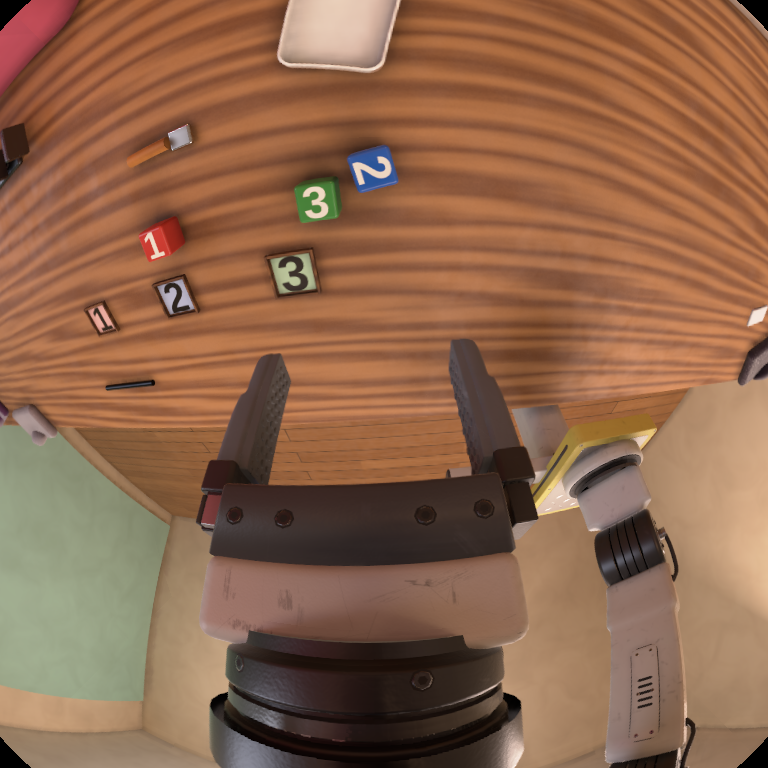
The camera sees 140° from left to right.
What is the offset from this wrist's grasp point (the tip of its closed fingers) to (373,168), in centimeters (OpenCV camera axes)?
(-0.2, -18.6, 11.0)

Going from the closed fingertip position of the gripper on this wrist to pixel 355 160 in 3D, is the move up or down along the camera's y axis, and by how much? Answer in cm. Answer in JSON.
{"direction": "up", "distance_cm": 19.2}

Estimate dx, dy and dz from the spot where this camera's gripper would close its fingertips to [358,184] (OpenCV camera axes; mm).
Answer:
(-16, -175, 121)

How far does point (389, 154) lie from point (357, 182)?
0.132ft

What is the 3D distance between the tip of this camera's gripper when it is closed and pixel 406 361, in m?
0.335

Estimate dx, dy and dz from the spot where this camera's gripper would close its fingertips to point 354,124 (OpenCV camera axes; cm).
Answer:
(-2.2, -24.6, 10.6)

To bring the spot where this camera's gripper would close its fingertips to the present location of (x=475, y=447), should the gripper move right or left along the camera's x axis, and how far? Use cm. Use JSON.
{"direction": "right", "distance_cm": 3.5}

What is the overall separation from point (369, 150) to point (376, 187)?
0.037 m

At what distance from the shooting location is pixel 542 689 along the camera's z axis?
1765 millimetres

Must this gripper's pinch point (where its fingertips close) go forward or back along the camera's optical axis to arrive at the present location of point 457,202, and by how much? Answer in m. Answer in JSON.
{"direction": "forward", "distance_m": 0.168}

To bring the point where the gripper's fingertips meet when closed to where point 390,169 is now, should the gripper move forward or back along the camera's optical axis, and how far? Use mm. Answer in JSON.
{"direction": "forward", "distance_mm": 111}

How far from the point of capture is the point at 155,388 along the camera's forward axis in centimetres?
48.7

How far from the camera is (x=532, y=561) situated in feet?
9.267

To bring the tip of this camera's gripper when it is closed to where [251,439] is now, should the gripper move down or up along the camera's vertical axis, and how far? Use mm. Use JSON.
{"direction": "down", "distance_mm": 28}

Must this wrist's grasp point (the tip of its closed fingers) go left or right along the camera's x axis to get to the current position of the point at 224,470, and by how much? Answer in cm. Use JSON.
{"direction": "left", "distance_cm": 4.0}

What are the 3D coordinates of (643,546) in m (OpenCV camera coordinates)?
(0.316, 0.198, 0.253)

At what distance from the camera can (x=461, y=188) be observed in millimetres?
286

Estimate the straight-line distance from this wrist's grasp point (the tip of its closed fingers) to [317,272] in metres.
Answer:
0.264

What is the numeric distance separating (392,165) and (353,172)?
0.036m

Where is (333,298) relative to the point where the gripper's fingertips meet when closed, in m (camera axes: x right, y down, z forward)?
(-0.056, -0.098, 0.253)
